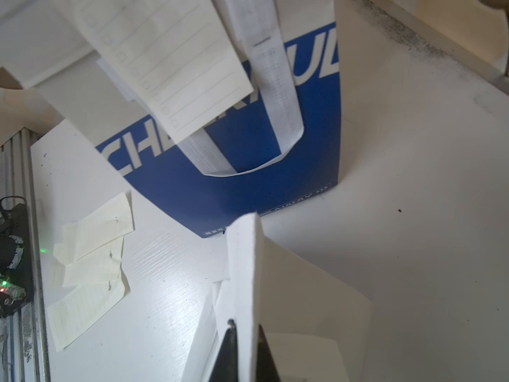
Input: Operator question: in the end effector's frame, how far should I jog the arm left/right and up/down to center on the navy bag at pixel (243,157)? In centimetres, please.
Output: right by 0.2 / up by 2.8
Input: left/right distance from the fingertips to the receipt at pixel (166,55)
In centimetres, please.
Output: left by 4.7
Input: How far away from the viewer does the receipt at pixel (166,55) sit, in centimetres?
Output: 14.8
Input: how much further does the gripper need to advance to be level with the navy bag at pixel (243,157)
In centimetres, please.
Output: 15.4
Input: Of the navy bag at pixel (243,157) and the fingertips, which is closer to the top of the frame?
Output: the navy bag at pixel (243,157)
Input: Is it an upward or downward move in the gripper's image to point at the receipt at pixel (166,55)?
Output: up
